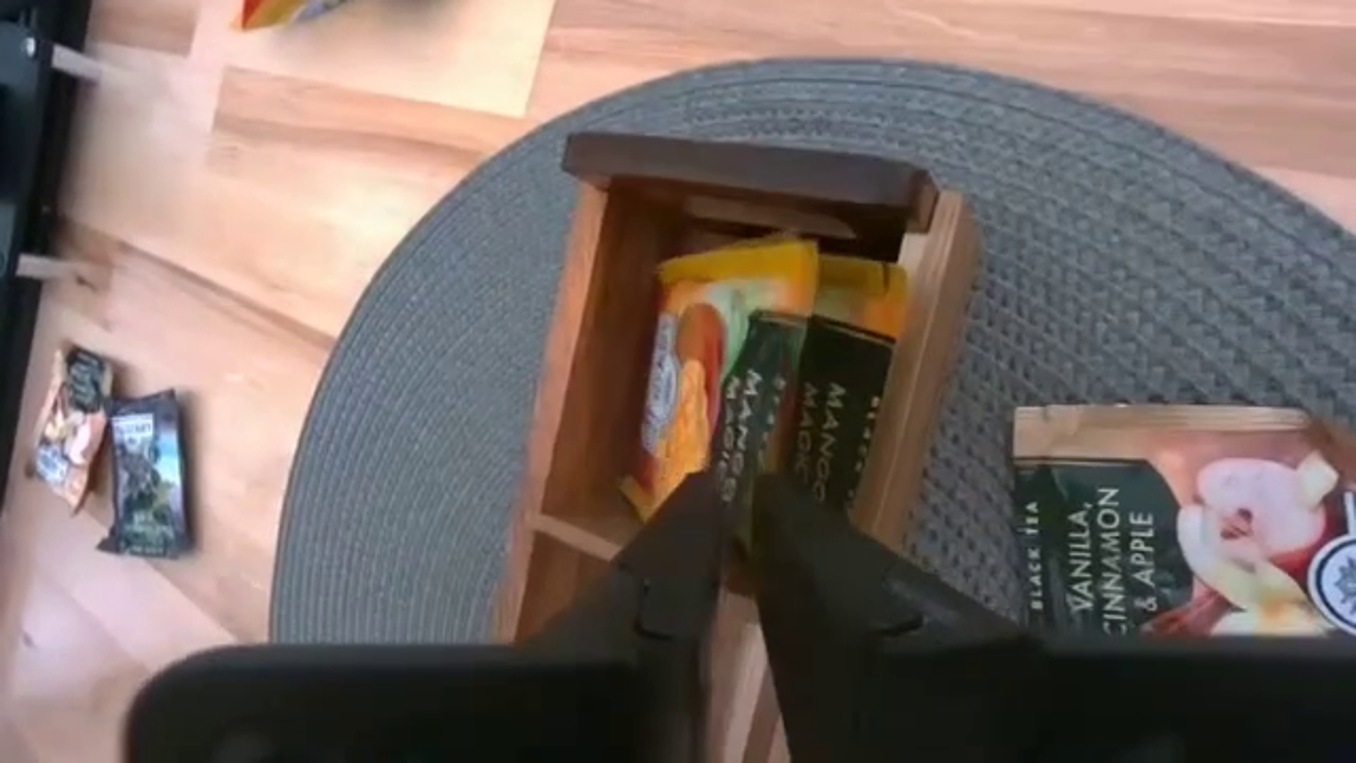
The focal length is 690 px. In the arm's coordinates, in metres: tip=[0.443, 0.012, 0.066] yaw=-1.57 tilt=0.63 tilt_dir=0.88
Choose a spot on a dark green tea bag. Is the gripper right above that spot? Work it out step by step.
Dark green tea bag: pixel (757, 414)
Going straight down, the gripper lands at: (854, 467)
Error right in the picture: about -0.002 m
Error up in the picture: about 0.014 m
Picture right, in the arm's axes = (cos(yaw), sin(yaw)) = (cos(-1.57), sin(-1.57)) = (0.001, -1.000)
Picture up, in the arm's axes = (-sin(yaw), cos(yaw)) = (1.000, 0.001)
Move = error right * picture right + error up * picture up = -0.002 * (0.001, -1.000) + 0.014 * (1.000, 0.001) = (0.014, 0.002) m
Target = tip + move = (0.443, 0.012) + (0.014, 0.002) = (0.457, 0.014) m
Length of the move = sqrt(0.014^2 + 0.002^2) = 0.014 m
Lined up (within 0.02 m)? 0.014 < 0.02, so yes
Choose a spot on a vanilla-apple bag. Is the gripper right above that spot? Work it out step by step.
Vanilla-apple bag: pixel (1176, 520)
Going straight down, the gripper lands at: (854, 467)
Error right in the picture: about 0.065 m
Error up in the picture: about -0.007 m
Picture right, in the arm's axes = (cos(yaw), sin(yaw)) = (cos(-1.57), sin(-1.57)) = (0.001, -1.000)
Picture up, in the arm's axes = (-sin(yaw), cos(yaw)) = (1.000, 0.001)
Move = error right * picture right + error up * picture up = 0.065 * (0.001, -1.000) + (-0.007) * (1.000, 0.001) = (-0.007, -0.065) m
Target = tip + move = (0.443, 0.012) + (-0.007, -0.065) = (0.436, -0.053) m
Length of the move = sqrt((-0.007)^2 + (-0.065)^2) = 0.065 m
Lined up (within 0.02 m)? 0.065 >= 0.02, so no
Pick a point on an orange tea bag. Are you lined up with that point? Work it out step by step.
Orange tea bag: pixel (710, 363)
Going straight down, the gripper lands at: (854, 467)
Error right in the picture: about -0.014 m
Error up in the picture: about 0.023 m
Picture right, in the arm's axes = (cos(yaw), sin(yaw)) = (cos(-1.57), sin(-1.57)) = (0.001, -1.000)
Picture up, in the arm's axes = (-sin(yaw), cos(yaw)) = (1.000, 0.001)
Move = error right * picture right + error up * picture up = -0.014 * (0.001, -1.000) + 0.023 * (1.000, 0.001) = (0.023, 0.014) m
Target = tip + move = (0.443, 0.012) + (0.023, 0.014) = (0.466, 0.026) m
Length of the move = sqrt(0.023^2 + 0.014^2) = 0.027 m
Lined up (within 0.02 m)? 0.027 >= 0.02, so no
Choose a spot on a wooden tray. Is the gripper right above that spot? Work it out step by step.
Wooden tray: pixel (583, 318)
Going straight down, the gripper lands at: (854, 467)
Error right in the picture: about -0.047 m
Error up in the picture: about 0.034 m
Picture right, in the arm's axes = (cos(yaw), sin(yaw)) = (cos(-1.57), sin(-1.57)) = (0.001, -1.000)
Picture up, in the arm's axes = (-sin(yaw), cos(yaw)) = (1.000, 0.001)
Move = error right * picture right + error up * picture up = -0.047 * (0.001, -1.000) + 0.034 * (1.000, 0.001) = (0.034, 0.047) m
Target = tip + move = (0.443, 0.012) + (0.034, 0.047) = (0.477, 0.059) m
Length of the move = sqrt(0.034^2 + 0.047^2) = 0.058 m
Lined up (within 0.02 m)? 0.058 >= 0.02, so no
